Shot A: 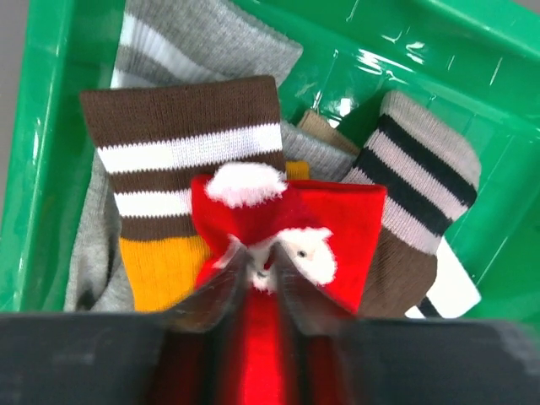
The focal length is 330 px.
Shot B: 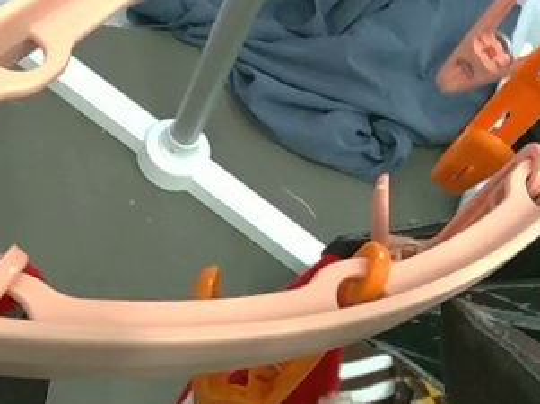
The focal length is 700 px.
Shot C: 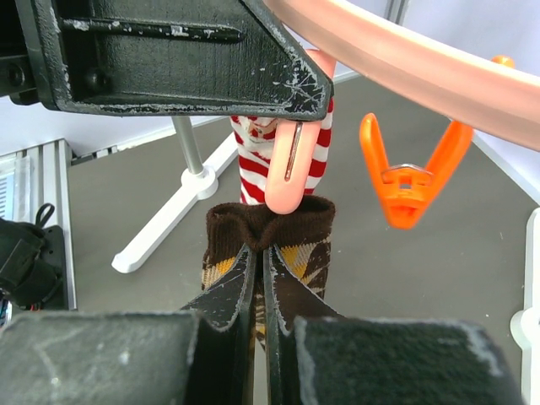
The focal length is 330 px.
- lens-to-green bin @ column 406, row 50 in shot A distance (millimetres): 139
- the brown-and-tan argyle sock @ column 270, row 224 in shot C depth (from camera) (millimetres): 136
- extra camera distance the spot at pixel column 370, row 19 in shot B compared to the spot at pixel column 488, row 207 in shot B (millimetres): 544
